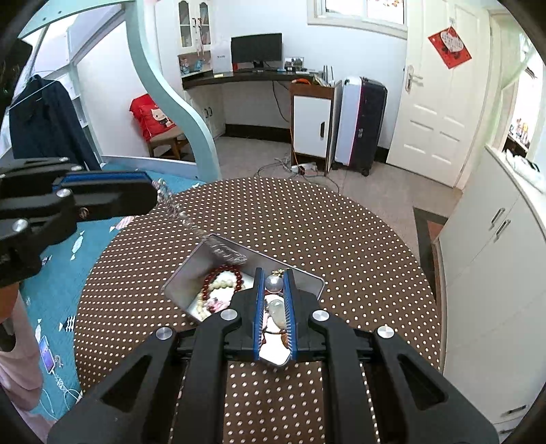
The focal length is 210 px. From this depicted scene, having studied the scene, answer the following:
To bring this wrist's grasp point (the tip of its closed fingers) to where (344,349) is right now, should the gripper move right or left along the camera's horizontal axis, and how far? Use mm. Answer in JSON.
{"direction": "right", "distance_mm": 24}

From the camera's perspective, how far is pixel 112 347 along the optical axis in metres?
0.189

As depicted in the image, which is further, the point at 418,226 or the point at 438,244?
the point at 418,226

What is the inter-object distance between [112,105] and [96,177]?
1778 mm

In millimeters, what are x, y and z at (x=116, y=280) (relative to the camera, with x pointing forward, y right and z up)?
(266, -255, -94)

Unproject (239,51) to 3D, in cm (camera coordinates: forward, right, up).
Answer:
(151.9, -32.4, 164.6)

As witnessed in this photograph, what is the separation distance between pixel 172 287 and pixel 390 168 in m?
2.073

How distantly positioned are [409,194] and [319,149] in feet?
2.801

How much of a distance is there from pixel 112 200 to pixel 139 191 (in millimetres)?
16

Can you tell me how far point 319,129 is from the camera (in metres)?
1.380

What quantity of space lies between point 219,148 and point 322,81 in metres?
1.301

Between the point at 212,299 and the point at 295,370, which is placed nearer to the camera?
the point at 295,370

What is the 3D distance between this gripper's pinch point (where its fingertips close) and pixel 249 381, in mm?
147

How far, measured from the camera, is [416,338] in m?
0.190

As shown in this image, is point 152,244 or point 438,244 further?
point 438,244

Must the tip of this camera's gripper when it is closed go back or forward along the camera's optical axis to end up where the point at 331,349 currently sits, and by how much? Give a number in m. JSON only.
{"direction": "back", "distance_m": 0.068}

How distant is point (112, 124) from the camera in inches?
45.70

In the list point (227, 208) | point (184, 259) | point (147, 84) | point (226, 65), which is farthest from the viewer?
point (226, 65)

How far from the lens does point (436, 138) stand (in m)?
1.367

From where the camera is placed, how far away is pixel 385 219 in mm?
1300

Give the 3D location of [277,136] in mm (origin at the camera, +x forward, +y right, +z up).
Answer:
(2143, 53, 923)

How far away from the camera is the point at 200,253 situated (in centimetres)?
23.4

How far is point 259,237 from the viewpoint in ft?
1.062

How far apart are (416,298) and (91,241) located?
43.30 inches

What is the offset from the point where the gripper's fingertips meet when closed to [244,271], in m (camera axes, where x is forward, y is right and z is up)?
(0.144, -0.039, -0.029)

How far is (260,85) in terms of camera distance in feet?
6.015

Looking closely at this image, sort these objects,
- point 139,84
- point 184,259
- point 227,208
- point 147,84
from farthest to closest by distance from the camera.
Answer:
point 139,84, point 147,84, point 227,208, point 184,259
